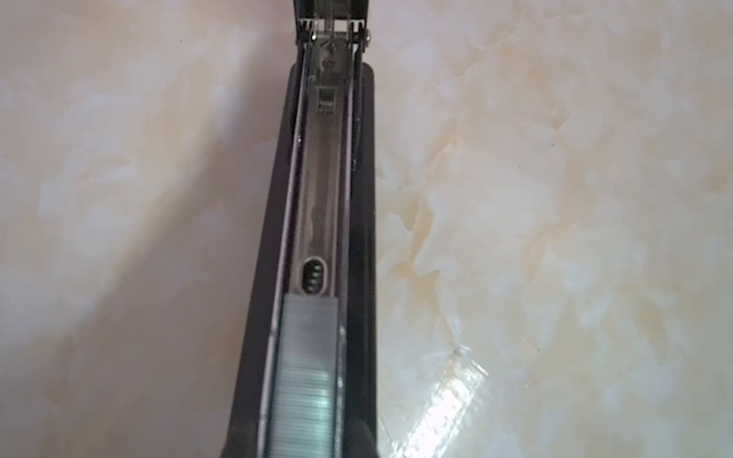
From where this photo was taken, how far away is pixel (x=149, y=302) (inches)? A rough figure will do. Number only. 6
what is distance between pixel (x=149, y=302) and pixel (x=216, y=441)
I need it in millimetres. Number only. 46
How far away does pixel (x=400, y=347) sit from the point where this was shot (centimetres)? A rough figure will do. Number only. 18
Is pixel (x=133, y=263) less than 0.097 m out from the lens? No
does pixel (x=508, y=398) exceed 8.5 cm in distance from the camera Yes
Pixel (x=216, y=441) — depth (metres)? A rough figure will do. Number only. 0.15
